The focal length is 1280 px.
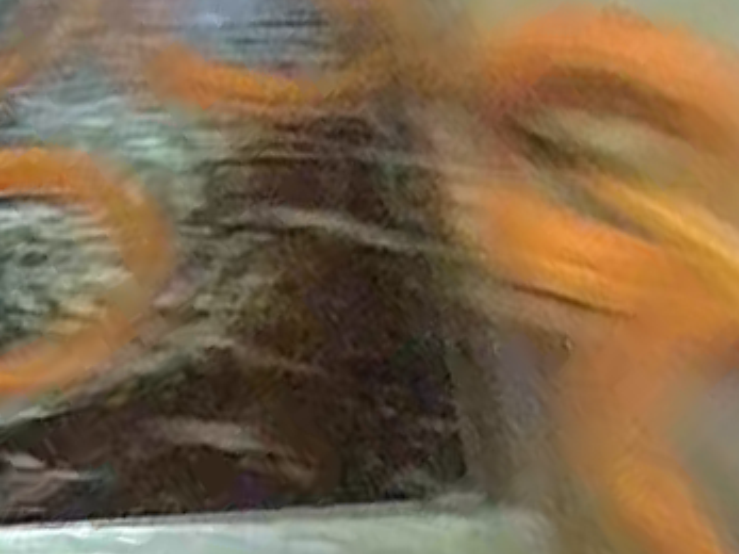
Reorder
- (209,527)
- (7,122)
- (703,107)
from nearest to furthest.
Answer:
(209,527) → (703,107) → (7,122)

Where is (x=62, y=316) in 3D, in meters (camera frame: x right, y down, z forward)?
(-0.180, 0.023, 0.746)

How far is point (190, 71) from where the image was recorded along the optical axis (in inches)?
33.07

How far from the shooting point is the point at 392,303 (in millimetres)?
714

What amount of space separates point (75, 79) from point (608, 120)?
1.211ft

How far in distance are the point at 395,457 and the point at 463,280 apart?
0.337ft

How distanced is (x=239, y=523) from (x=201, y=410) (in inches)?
5.13

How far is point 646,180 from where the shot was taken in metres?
0.669

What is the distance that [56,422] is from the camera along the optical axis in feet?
2.266

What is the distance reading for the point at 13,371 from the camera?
70.2 centimetres

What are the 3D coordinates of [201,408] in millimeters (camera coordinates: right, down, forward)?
(-92, 72, 698)

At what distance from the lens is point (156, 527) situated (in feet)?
1.868

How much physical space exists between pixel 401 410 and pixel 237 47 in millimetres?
297

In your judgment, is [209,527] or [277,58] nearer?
[209,527]

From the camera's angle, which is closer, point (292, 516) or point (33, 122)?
point (292, 516)

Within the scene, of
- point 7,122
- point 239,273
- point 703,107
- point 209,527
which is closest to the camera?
point 209,527

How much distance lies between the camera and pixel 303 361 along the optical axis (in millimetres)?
705

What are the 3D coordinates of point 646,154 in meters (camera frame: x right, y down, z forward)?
(0.143, -0.063, 0.665)

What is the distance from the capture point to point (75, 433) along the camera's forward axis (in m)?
0.690

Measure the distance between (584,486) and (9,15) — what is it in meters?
0.533

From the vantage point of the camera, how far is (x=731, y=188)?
678mm

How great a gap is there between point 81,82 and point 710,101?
40.8cm

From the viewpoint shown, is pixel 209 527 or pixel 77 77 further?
pixel 77 77
